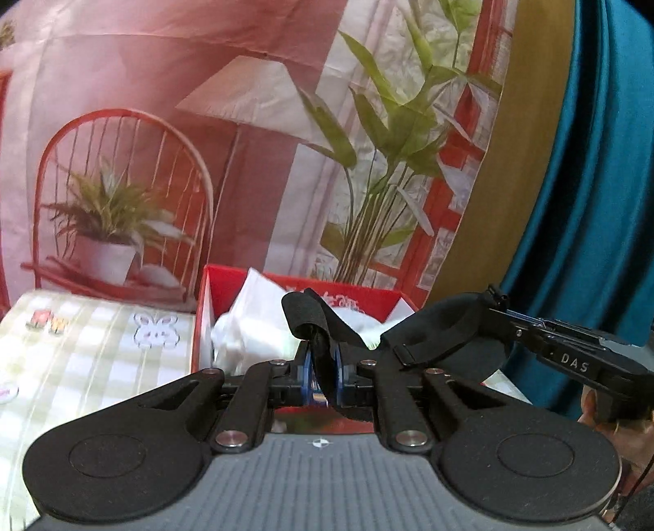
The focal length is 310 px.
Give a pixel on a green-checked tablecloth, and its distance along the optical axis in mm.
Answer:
(82, 360), 288 mm

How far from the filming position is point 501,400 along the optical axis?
0.07 meters

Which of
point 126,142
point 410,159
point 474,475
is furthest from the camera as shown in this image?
point 410,159

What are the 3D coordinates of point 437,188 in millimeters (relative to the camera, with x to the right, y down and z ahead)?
(227, -168, 558)

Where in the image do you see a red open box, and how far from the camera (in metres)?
[229, 282], 0.376 metres

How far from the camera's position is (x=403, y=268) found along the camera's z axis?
623 millimetres

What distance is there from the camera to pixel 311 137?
18.57 inches

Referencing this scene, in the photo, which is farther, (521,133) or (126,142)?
(521,133)

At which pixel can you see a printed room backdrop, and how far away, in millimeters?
(245, 123), 437 millimeters

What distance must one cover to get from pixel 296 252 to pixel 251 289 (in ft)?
0.76

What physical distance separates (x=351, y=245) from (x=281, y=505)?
1.792 feet

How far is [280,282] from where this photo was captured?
1.294ft

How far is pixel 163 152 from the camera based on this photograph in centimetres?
42.5

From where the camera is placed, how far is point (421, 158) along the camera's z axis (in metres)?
0.52

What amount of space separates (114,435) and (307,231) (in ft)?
1.67

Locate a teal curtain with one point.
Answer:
(593, 184)

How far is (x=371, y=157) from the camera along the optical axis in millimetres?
507

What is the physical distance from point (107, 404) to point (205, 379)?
0.947 ft

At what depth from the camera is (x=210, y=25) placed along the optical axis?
0.34 metres

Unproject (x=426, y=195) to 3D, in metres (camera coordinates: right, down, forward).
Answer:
(0.203, -0.153, 0.559)

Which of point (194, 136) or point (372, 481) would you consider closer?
point (372, 481)
